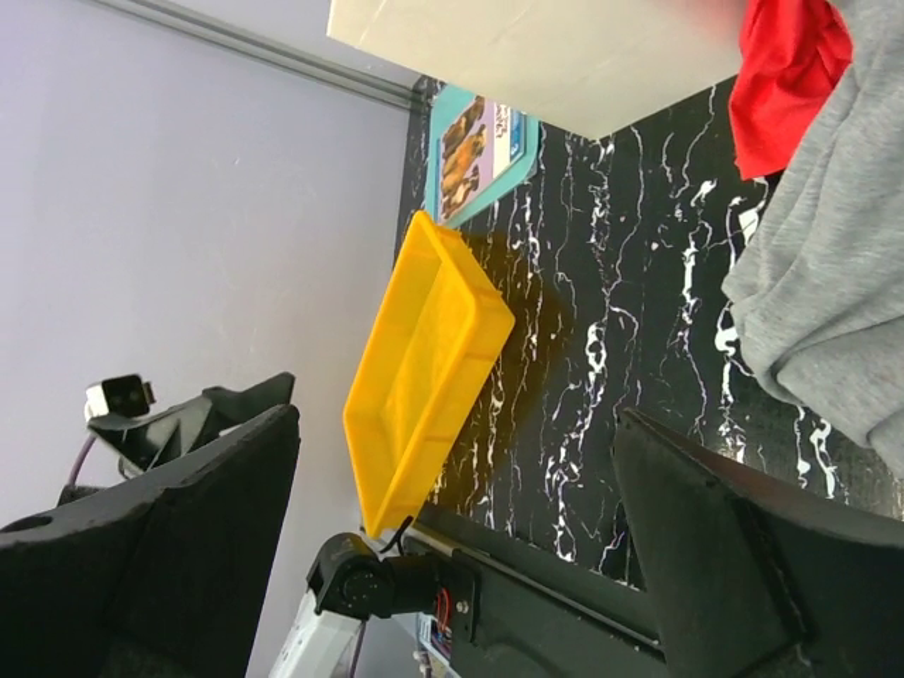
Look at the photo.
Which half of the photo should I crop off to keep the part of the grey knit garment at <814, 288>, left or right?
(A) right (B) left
(B) left
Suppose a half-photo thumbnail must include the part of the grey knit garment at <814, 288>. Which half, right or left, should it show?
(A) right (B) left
(A) right
